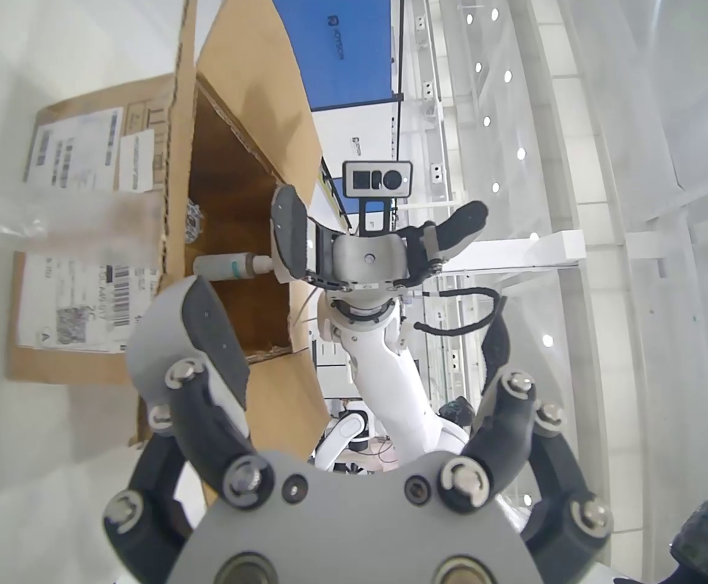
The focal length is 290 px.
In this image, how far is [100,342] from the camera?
0.678 feet

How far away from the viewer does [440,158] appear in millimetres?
6371

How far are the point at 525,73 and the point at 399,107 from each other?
162.78 inches

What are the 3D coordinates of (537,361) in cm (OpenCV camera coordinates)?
(5.9, 2.3, 9.3)

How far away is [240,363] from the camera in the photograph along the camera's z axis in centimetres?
10.3

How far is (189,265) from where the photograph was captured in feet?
1.379

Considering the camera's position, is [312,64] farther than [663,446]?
No

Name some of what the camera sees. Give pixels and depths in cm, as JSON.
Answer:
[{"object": "pale bottle", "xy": [226, 265], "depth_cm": 41.7}]

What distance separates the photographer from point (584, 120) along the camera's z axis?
4.479 m

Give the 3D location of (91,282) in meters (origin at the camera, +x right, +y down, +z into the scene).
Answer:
(-0.198, -0.007, 0.212)

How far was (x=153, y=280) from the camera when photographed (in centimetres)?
20.8

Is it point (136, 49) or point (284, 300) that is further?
point (136, 49)

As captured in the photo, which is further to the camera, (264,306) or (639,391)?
(639,391)

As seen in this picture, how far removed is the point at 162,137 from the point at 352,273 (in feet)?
0.603

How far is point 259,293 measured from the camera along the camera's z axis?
482mm

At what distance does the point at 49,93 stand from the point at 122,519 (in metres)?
0.375

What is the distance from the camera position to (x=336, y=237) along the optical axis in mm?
221

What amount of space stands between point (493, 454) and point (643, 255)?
19.302 feet
